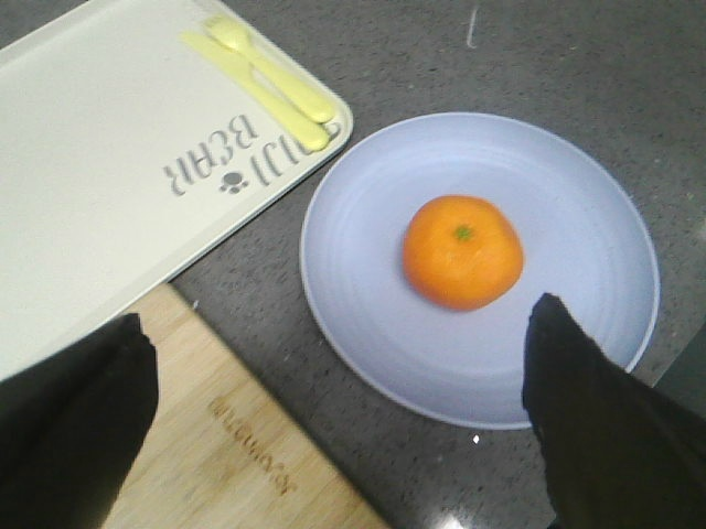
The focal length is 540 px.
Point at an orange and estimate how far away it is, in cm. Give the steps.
Position in the image: (461, 250)
Edge pixels: (418, 211), (501, 293)
Size in pixels = sqrt((501 - 418)^2 + (293 - 211)^2) = 117 px
True size ≈ 7.0 cm
Depth = focal length * true size / size in pixels = 540 * 7.0 / 117 = 32.3 cm
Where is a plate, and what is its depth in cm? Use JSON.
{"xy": [449, 364], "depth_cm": 34.0}
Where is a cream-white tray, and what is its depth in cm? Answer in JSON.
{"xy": [138, 157], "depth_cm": 41.5}
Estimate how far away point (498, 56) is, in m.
0.46
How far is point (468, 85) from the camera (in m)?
0.45
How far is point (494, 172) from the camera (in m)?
0.40
